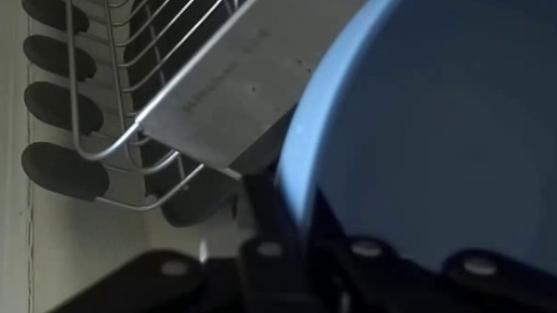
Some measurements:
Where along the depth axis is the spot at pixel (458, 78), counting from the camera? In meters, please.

0.202

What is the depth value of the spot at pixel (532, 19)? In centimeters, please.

19.8

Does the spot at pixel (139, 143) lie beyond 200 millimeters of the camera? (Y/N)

Y

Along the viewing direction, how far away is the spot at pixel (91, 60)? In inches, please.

19.5

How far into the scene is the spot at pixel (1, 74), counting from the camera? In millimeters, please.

571

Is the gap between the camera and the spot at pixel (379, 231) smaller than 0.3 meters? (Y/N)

Y

